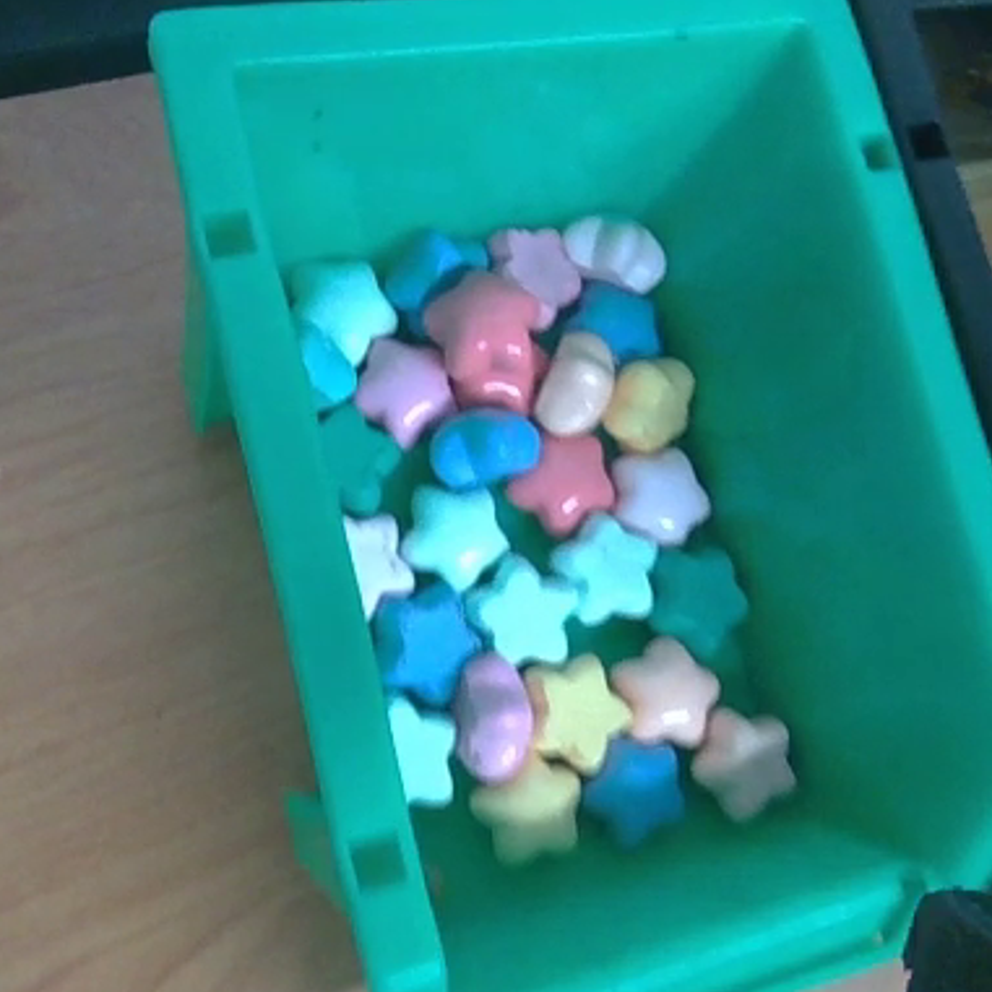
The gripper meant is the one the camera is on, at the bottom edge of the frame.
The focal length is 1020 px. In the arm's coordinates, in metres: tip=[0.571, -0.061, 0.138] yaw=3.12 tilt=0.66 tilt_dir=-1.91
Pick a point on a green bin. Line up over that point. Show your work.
Green bin: at (902, 480)
Where the gripper would land: (358, 905)
Gap right in the image ~ 0.096 m
Gap up in the image ~ 0.068 m
Image right, in the arm's axes = (cos(yaw), sin(yaw)) = (cos(3.12), sin(3.12)) = (-1.000, 0.022)
Image up, in the arm's axes = (-sin(yaw), cos(yaw)) = (-0.022, -1.000)
Move = gap right * image right + gap up * image up = 0.096 * (-1.000, 0.022) + 0.068 * (-0.022, -1.000) = (-0.097, -0.066) m
New position = tip + move = (0.571, -0.061) + (-0.097, -0.066) = (0.474, -0.127) m
Length of the move = sqrt((-0.097)**2 + (-0.066)**2) = 0.117 m
Lined up to begin with (within 0.02 m)? 0.117 >= 0.02, so no
